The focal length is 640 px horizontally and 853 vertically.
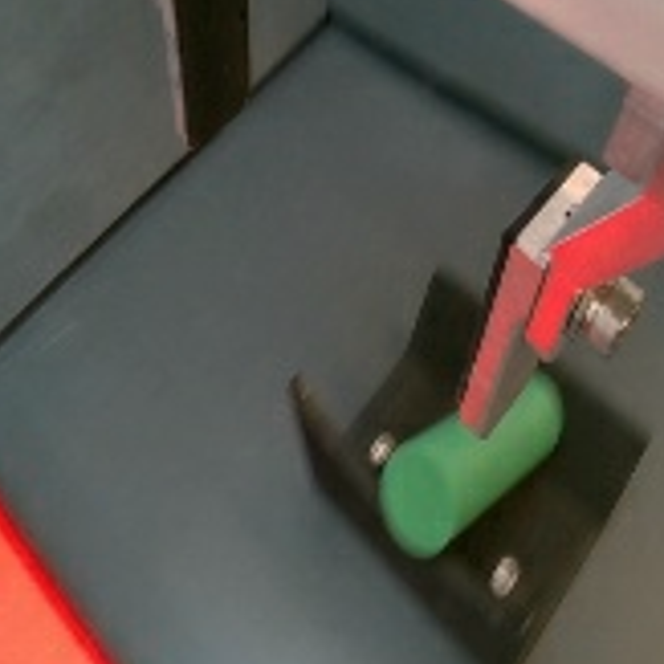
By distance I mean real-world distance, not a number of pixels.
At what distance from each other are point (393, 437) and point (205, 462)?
104 millimetres

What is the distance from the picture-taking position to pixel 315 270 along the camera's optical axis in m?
0.404

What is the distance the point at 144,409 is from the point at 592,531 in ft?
0.805

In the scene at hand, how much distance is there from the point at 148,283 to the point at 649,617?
0.316 metres

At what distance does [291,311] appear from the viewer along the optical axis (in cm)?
39.2

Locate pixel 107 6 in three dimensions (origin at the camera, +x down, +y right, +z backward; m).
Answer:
(-0.166, -0.152, -0.429)

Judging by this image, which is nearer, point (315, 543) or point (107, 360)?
point (315, 543)

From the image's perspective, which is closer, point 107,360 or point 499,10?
point 107,360

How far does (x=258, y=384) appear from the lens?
14.57 inches

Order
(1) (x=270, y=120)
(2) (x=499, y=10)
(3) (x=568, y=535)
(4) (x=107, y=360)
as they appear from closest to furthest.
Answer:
(3) (x=568, y=535)
(4) (x=107, y=360)
(2) (x=499, y=10)
(1) (x=270, y=120)

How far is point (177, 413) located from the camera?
36.8 centimetres

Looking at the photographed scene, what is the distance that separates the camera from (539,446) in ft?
0.956

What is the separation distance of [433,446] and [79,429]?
0.228m

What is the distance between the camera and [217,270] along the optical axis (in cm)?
41.4

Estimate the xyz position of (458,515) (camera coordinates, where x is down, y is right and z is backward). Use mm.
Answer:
(51, 46, -236)

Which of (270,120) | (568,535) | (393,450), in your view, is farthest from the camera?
(270,120)

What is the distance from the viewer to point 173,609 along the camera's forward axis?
0.315 meters

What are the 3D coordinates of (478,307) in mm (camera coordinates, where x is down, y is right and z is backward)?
(-9, 74, -331)

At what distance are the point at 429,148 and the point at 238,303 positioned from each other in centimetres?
15.3

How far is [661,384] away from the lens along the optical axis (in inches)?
13.41

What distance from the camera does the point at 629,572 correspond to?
29.9 centimetres

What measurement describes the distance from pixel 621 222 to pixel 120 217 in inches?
15.62

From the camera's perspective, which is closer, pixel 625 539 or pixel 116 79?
pixel 625 539
